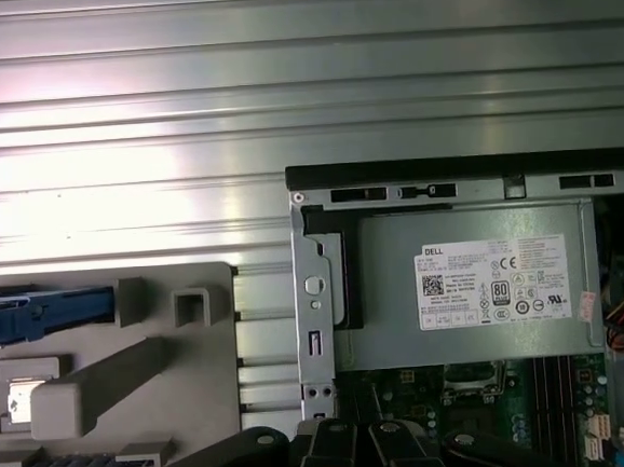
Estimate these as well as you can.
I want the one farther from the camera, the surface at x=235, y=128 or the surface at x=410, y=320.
the surface at x=235, y=128
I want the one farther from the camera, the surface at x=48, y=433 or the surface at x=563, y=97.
the surface at x=563, y=97
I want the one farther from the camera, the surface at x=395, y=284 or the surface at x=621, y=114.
the surface at x=621, y=114
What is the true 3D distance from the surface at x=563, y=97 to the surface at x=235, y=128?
0.295 m
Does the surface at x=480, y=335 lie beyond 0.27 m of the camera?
no
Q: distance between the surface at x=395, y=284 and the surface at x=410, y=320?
0.020 m
